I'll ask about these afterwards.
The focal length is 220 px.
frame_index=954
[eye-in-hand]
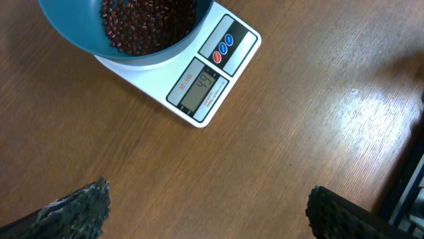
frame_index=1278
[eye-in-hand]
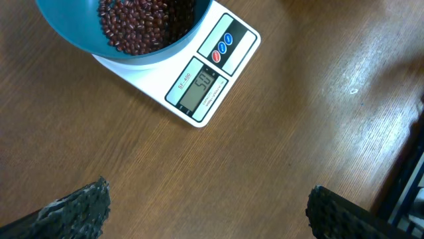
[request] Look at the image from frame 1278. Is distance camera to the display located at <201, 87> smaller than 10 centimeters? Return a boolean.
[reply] false
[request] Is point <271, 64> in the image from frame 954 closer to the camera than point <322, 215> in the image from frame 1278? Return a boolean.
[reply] false
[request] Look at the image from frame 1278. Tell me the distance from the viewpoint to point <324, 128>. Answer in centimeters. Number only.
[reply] 29.9
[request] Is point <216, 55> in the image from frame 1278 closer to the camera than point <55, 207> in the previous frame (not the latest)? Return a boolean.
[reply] false
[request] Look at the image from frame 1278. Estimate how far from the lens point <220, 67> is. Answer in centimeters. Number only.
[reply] 28.1
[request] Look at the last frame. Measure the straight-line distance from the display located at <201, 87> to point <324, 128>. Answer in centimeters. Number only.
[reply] 18.0
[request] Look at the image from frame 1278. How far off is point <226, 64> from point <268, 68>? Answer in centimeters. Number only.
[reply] 6.4
